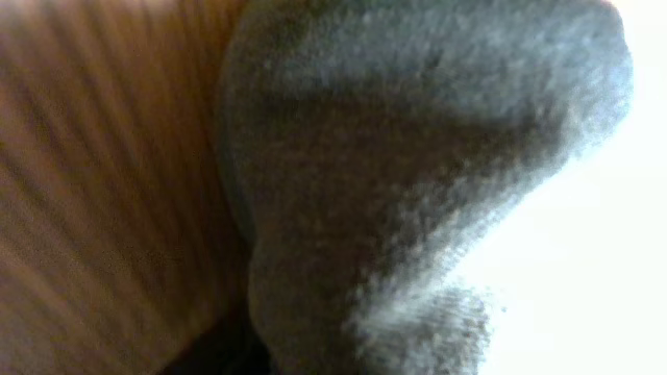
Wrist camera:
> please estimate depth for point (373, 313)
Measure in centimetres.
Its depth is about 5.7cm.
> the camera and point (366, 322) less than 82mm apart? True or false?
true
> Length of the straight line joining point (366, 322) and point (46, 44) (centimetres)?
Roughly 6.2cm in a straight line.
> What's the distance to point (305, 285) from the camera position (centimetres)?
Estimated at 6.1cm.
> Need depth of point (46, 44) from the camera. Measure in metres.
Approximately 0.046m.
